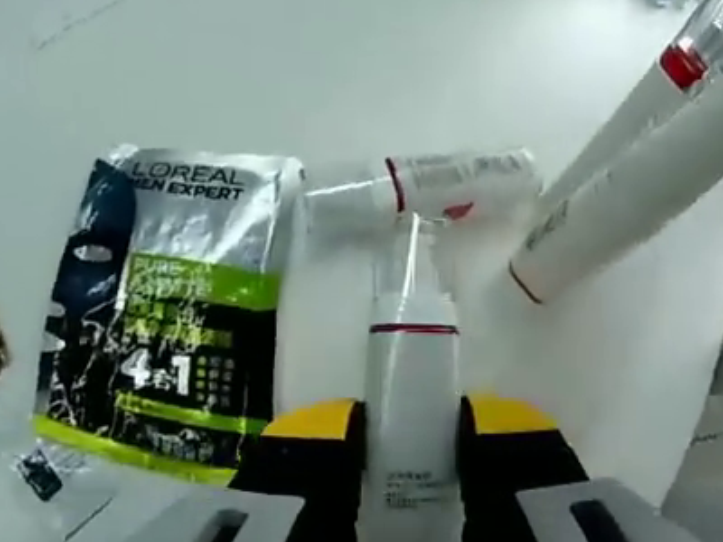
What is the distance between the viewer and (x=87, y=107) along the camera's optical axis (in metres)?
0.187

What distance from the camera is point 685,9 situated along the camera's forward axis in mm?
604

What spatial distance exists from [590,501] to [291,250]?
0.152m

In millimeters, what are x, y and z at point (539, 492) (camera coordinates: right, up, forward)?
(33, -44, 60)

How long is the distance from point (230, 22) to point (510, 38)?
0.788 ft

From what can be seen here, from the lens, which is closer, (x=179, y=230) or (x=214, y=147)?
(x=179, y=230)

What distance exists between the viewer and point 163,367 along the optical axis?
0.473ft

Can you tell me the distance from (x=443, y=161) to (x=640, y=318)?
15.7cm

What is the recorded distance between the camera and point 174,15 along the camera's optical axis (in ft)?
0.752

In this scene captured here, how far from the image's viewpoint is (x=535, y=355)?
172mm

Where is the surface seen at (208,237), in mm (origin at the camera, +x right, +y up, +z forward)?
(-71, 14, 168)

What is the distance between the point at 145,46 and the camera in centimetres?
21.3

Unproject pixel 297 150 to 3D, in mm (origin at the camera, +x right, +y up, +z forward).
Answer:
(-35, 63, 195)

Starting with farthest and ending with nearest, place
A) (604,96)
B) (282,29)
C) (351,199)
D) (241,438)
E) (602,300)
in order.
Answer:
(604,96)
(282,29)
(602,300)
(351,199)
(241,438)

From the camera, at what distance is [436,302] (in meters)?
0.114

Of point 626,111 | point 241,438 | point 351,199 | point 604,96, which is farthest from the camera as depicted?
point 604,96

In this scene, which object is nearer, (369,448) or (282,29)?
(369,448)

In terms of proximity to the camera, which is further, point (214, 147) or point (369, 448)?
point (214, 147)

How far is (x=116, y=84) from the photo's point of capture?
0.646ft

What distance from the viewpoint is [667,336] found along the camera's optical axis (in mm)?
185

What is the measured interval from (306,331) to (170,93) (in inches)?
6.67

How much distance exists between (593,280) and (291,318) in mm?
167

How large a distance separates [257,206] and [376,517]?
14.3cm
